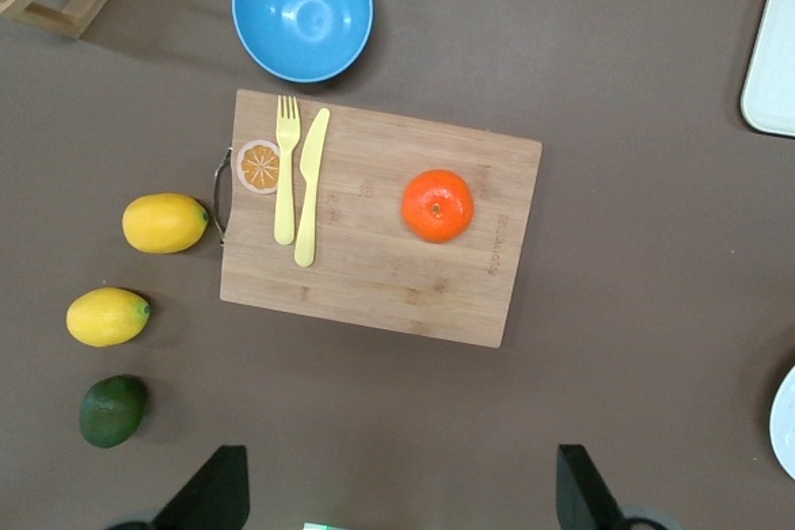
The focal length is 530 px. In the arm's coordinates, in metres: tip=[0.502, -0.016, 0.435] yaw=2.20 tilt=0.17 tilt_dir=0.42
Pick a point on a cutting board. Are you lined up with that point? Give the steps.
Cutting board: at (380, 278)
Going straight down, the gripper lands at: (439, 226)
Offset right in the picture ~ -0.069 m
Offset up in the picture ~ -0.069 m
Picture right, in the arm's axes = (cos(yaw), sin(yaw)) = (cos(2.20), sin(2.20)) = (-0.589, 0.808)
Picture up, in the arm's axes = (-sin(yaw), cos(yaw)) = (-0.808, -0.589)
Move = offset right * picture right + offset up * picture up = -0.069 * (-0.589, 0.808) + (-0.069) * (-0.808, -0.589) = (0.096, -0.015) m
Goal = tip + move = (0.502, -0.016) + (0.096, -0.015) = (0.598, -0.031) m
Length of the move = sqrt(0.096**2 + (-0.015)**2) = 0.097 m
Lined up (within 0.02 m)? 0.097 >= 0.02, so no
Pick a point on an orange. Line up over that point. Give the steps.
Orange: at (437, 198)
Going straight down, the gripper lands at: (439, 226)
Offset right in the picture ~ -0.001 m
Offset up in the picture ~ 0.027 m
Picture right, in the arm's axes = (cos(yaw), sin(yaw)) = (cos(2.20), sin(2.20)) = (-0.589, 0.808)
Picture up, in the arm's axes = (-sin(yaw), cos(yaw)) = (-0.808, -0.589)
Move = offset right * picture right + offset up * picture up = -0.001 * (-0.589, 0.808) + 0.027 * (-0.808, -0.589) = (-0.021, -0.017) m
Goal = tip + move = (0.502, -0.016) + (-0.021, -0.017) = (0.481, -0.033) m
Length of the move = sqrt((-0.021)**2 + (-0.017)**2) = 0.027 m
Lined up before moving (within 0.02 m)? 0.027 >= 0.02, so no
